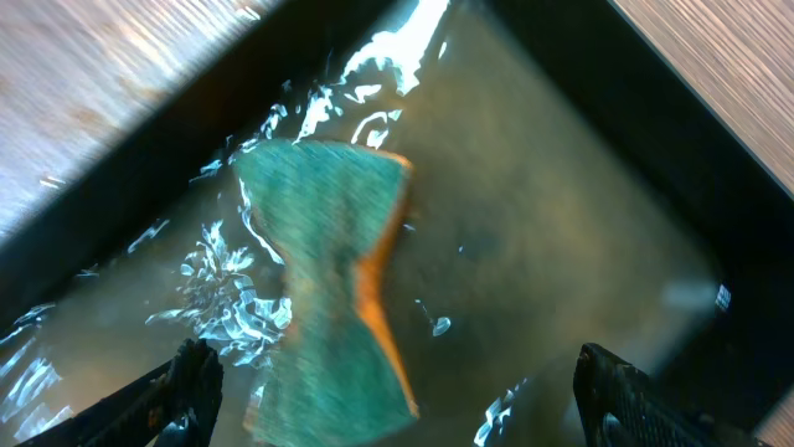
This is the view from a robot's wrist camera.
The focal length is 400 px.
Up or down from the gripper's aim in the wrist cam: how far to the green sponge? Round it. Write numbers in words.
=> up by three centimetres
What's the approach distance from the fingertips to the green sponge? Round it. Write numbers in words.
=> four centimetres
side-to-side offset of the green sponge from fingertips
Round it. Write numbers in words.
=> left by two centimetres
